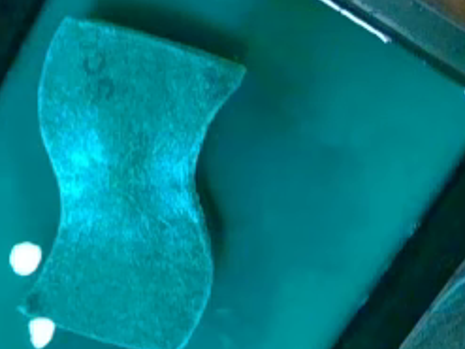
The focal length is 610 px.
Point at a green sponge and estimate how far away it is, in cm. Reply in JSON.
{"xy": [136, 91], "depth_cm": 21.4}
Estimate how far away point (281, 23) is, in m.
0.233
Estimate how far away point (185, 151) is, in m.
0.223
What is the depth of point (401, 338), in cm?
22.6
